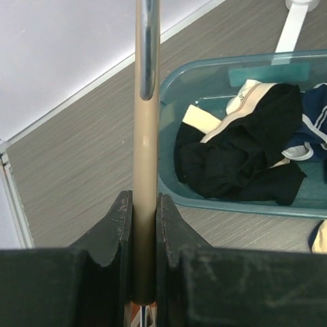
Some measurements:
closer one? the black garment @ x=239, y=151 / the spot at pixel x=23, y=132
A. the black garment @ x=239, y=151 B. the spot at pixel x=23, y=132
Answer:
A
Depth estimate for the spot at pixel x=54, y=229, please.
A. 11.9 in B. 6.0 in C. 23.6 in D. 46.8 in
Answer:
C
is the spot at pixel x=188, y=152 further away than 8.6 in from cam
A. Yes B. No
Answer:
A
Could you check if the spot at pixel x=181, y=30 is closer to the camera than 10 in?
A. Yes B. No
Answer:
B
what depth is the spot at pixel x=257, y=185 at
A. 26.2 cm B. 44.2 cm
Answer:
B
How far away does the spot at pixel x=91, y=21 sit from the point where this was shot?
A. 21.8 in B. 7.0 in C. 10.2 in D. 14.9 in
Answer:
A
